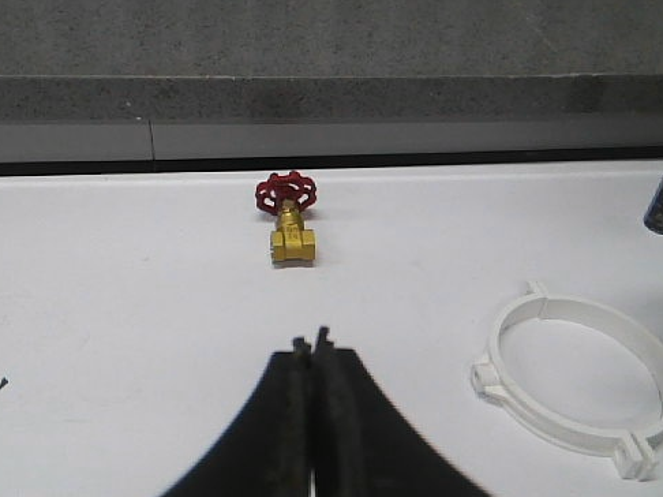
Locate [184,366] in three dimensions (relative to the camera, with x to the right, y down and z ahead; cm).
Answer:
(-9.9, 7.9, 44.8)

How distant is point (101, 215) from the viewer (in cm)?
56.2

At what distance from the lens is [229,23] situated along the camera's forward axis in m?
0.636

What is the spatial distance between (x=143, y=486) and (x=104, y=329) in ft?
0.419

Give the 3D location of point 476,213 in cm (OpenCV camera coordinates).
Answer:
(12.8, -3.1, 59.6)

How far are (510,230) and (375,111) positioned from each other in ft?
0.513

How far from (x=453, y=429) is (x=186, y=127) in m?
0.343

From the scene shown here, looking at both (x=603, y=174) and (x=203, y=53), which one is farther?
(x=603, y=174)

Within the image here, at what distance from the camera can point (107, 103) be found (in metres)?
0.552

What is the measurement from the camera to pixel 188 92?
1.825ft

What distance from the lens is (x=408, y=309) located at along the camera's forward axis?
0.504 meters

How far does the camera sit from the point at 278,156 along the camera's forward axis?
626 mm

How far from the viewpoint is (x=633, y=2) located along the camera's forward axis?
747mm

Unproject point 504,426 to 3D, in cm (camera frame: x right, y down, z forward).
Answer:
(10.9, 11.3, 43.1)

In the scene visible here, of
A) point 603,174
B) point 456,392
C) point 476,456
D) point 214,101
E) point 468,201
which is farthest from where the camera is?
point 603,174

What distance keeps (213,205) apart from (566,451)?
0.337m

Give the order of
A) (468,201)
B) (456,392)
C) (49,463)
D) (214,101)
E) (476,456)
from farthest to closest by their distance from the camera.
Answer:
(468,201) > (214,101) > (456,392) > (476,456) > (49,463)

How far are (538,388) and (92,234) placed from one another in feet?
1.181

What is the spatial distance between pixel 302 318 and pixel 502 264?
0.176 metres

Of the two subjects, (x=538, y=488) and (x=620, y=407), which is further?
(x=620, y=407)

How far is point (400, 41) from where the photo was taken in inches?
24.80

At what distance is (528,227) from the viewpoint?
0.587 meters
